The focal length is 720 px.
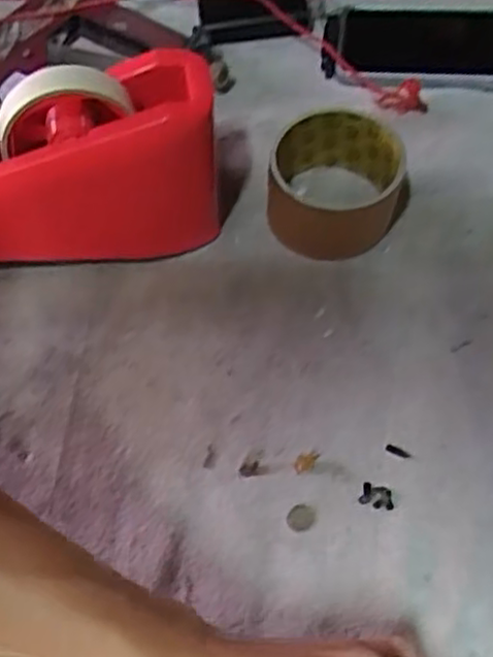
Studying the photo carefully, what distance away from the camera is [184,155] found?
0.442 m

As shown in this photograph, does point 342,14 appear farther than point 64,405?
Yes

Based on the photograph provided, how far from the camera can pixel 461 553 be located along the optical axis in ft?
1.251

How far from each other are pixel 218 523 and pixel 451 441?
14.1 centimetres

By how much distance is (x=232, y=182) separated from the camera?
53.7cm

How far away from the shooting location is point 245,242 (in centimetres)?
50.6

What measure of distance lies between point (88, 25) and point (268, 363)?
321 mm

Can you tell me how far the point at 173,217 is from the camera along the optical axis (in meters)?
0.477

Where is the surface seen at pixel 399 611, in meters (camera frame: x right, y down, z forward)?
(0.079, 0.146, 0.363)

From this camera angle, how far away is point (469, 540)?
38.5cm

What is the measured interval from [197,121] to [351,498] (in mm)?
229

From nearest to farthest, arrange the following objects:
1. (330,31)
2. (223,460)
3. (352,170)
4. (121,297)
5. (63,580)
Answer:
(63,580)
(223,460)
(121,297)
(352,170)
(330,31)

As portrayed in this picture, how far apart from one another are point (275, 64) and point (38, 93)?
241mm

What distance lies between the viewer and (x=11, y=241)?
0.473 metres

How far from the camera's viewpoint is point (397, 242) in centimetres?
49.9

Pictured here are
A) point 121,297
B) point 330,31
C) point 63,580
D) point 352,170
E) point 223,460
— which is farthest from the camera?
point 330,31

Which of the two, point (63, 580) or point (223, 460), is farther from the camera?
point (223, 460)

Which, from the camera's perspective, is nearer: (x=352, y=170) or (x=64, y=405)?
(x=64, y=405)

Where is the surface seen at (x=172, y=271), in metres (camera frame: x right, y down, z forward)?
(-0.050, -0.036, 0.493)

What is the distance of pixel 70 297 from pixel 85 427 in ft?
0.314

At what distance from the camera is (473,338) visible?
0.458 meters

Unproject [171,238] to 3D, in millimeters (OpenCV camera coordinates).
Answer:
(-50, -57, 489)

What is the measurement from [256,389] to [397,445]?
0.089 metres
